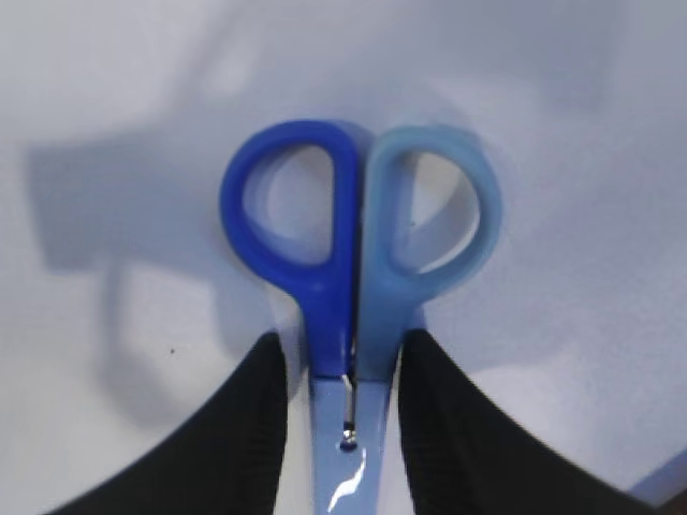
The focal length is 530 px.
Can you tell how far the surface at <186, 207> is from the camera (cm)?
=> roughly 10.8 cm
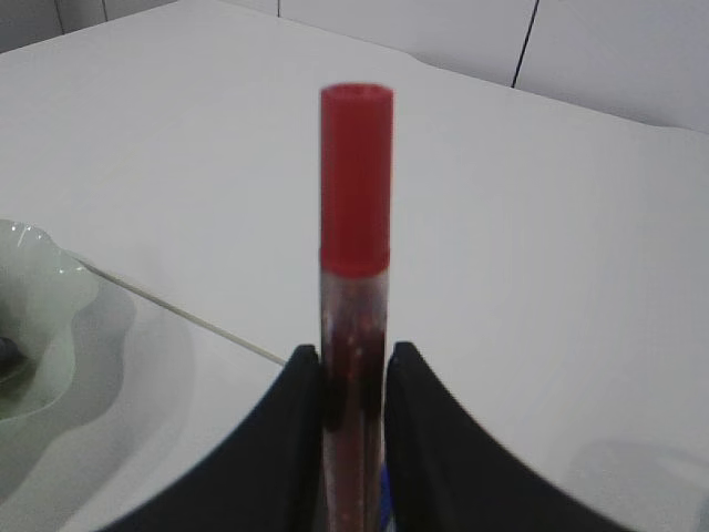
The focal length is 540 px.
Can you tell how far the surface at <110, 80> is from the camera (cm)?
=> roughly 67.2 cm
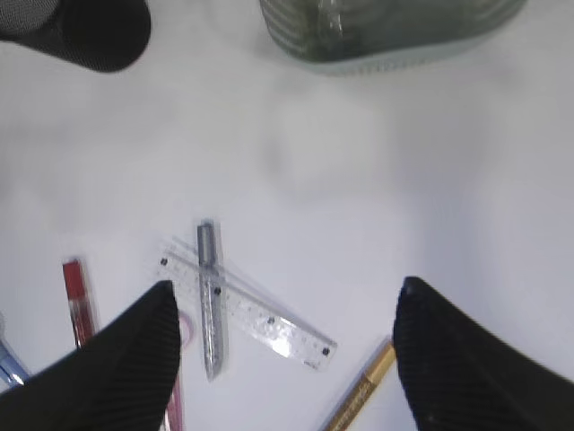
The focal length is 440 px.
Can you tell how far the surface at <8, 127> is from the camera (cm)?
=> roughly 40.7 cm
